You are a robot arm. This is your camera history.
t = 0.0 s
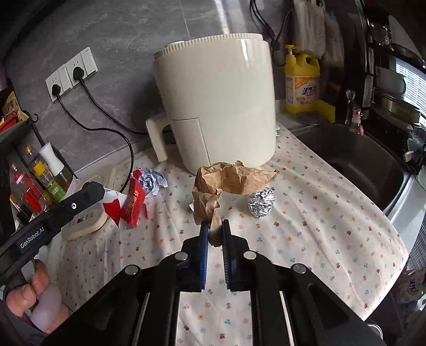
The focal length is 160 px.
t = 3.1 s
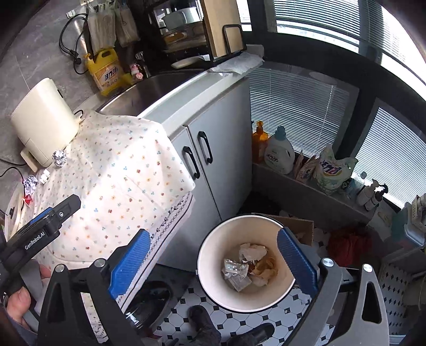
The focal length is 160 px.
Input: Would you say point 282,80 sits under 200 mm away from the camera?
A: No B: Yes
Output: A
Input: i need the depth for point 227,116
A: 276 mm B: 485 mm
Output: B
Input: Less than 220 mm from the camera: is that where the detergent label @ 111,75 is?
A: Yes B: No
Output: B
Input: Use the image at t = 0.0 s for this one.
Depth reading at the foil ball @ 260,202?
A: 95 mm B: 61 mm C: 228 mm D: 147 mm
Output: C
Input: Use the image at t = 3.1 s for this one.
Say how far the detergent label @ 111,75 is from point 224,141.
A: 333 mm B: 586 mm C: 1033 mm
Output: B
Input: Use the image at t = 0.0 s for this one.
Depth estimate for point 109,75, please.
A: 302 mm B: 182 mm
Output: A
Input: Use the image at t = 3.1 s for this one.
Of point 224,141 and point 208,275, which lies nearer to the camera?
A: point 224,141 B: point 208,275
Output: B
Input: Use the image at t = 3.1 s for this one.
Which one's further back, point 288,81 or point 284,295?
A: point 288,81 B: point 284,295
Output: A
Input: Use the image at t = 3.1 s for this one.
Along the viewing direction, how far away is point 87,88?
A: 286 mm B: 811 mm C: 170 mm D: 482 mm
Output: D
